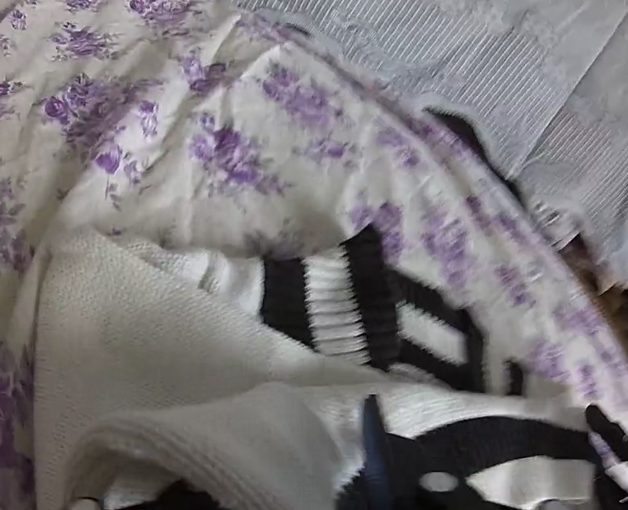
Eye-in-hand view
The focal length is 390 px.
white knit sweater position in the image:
(171, 333)
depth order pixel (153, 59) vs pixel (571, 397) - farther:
pixel (571, 397)
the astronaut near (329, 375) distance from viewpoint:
not in view
